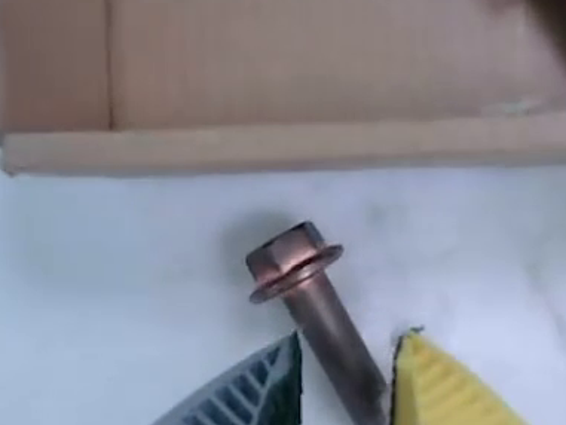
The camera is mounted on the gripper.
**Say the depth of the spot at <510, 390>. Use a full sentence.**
The spot at <510, 390> appears at a camera distance of 0.181 metres.

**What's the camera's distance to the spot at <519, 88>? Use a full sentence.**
Along the camera's viewing axis, the spot at <519, 88> is 0.181 metres out.

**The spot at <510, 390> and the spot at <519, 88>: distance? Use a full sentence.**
The straight-line distance between the spot at <510, 390> and the spot at <519, 88> is 0.083 metres.

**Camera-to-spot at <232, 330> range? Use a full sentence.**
Looking through the camera, the spot at <232, 330> is about 0.168 metres away.

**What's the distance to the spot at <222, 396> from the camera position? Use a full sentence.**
From the viewpoint of this photo, the spot at <222, 396> is 0.114 metres away.

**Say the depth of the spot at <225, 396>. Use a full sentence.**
Along the camera's viewing axis, the spot at <225, 396> is 0.114 metres out.

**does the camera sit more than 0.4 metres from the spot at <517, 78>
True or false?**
false

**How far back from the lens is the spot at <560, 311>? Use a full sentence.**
Measured from the camera, the spot at <560, 311> is 0.183 metres away.

